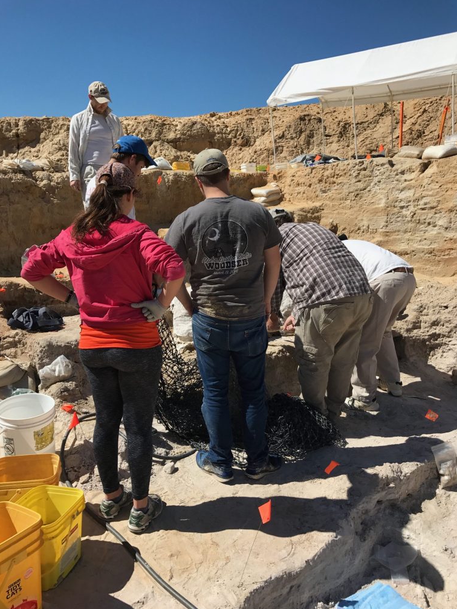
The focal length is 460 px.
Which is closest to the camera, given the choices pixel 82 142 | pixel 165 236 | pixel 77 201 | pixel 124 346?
pixel 124 346

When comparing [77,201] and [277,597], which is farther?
[77,201]

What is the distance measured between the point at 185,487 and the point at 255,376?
2.87ft

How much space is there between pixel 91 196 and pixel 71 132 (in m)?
2.54

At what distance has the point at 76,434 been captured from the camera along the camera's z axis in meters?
3.34

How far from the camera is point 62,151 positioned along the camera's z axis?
12.9 meters

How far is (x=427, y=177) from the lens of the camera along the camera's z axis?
7.87 metres

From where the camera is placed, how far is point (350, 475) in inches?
122

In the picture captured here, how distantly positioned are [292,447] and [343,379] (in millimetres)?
682

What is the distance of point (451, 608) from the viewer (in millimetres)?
2777

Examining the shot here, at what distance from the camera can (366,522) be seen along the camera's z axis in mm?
2997

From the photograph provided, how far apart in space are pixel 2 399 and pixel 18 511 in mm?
2512

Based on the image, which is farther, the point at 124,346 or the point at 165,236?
the point at 165,236

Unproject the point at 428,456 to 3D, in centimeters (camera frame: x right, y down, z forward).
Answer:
(152, 116, 346)

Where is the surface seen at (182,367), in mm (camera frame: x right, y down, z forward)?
(-391, 536, 3902)

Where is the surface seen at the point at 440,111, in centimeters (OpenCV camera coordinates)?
(777, -709, 1667)

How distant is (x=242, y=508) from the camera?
9.03ft

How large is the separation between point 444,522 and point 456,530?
87 mm

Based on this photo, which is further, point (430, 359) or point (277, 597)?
point (430, 359)

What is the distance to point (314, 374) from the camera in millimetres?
3419

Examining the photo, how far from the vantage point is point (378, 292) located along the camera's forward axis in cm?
392

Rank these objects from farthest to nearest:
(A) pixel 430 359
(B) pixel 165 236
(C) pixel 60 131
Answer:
(C) pixel 60 131, (A) pixel 430 359, (B) pixel 165 236

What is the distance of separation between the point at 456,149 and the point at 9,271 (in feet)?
24.8
